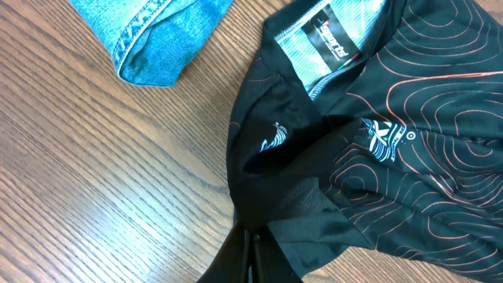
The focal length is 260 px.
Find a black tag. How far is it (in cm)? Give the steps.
Position in the image: (335, 47)
Edge pixels: (314, 15), (347, 65)
Apparent size = sqrt((347 - 314)**2 + (65 - 15)**2) = 60 px
Actual size ~ 5.1 cm
Distance = focal length * actual size / apparent size = 260 * 5.1 / 60 = 22.1 cm
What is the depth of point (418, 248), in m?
0.24
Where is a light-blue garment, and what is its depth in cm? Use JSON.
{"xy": [152, 32], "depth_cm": 19.6}
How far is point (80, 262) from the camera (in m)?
0.23
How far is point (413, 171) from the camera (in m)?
0.23
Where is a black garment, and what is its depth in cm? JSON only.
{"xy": [380, 177], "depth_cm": 23.4}
